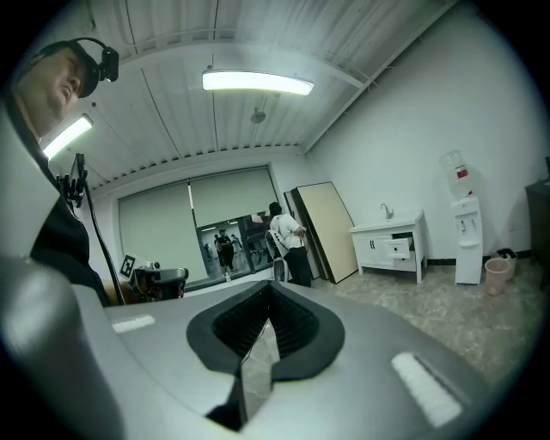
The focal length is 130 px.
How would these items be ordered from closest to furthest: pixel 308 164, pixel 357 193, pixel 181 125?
pixel 181 125 < pixel 357 193 < pixel 308 164

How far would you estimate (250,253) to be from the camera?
8.539ft

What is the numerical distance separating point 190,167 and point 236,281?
2.431 meters

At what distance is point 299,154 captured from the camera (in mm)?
3063

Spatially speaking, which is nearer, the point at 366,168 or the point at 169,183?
the point at 366,168

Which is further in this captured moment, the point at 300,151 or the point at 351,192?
the point at 300,151

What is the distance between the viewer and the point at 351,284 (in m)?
1.727

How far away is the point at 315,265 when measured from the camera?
2.399 m

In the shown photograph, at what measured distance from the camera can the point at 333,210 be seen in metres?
2.404

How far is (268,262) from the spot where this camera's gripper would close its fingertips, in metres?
2.740

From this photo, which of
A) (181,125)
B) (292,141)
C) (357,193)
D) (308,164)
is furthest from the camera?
(308,164)

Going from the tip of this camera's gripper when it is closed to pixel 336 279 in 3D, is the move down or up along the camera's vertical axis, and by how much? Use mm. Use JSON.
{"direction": "down", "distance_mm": 997}

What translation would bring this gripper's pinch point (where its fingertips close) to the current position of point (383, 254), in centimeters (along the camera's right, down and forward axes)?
(158.7, 48.3, 135.6)

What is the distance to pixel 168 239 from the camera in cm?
218.7

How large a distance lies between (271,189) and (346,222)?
177.3cm

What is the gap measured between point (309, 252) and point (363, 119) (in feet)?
8.539

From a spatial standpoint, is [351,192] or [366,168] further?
[351,192]

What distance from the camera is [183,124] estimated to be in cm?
146.9

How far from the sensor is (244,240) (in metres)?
2.607

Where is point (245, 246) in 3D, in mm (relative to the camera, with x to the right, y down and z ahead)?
(-536, 601, 2593)

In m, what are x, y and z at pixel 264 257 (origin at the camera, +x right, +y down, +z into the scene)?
(-0.155, 0.861, 2.684)

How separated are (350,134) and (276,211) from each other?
1.982 metres

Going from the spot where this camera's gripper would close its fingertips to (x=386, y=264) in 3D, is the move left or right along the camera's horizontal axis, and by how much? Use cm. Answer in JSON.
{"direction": "right", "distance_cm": 162.9}

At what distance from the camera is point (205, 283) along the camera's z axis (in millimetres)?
2226

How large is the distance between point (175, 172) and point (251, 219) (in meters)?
1.839

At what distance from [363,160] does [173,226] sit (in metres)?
3.767

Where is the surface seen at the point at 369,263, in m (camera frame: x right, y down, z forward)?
(1.535, 0.734, 1.705)
